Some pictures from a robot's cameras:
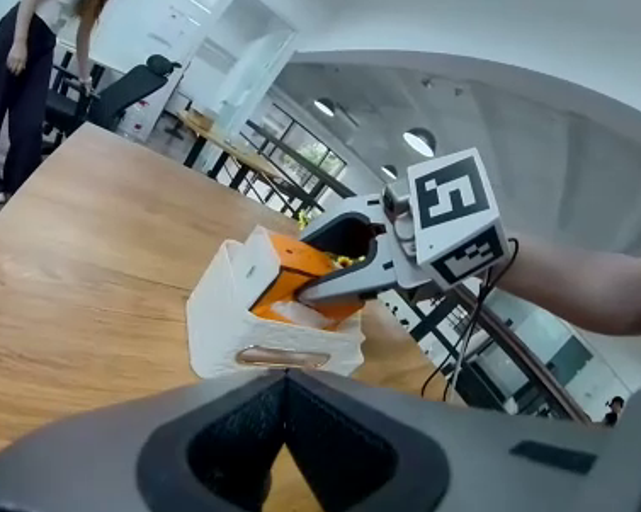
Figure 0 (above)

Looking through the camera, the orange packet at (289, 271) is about twenty-three centimetres away.
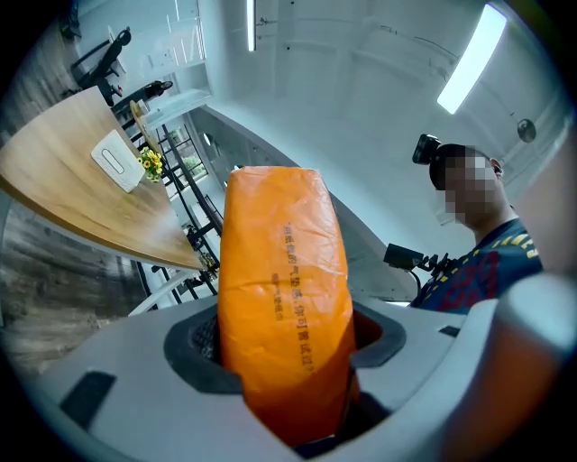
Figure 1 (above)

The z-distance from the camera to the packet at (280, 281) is seven centimetres.
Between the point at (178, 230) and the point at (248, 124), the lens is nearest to the point at (178, 230).
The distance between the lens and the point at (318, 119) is two hundred sixteen centimetres.
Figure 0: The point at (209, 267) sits twenty-seven centimetres from the camera.
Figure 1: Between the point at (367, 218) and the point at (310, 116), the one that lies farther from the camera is the point at (310, 116).
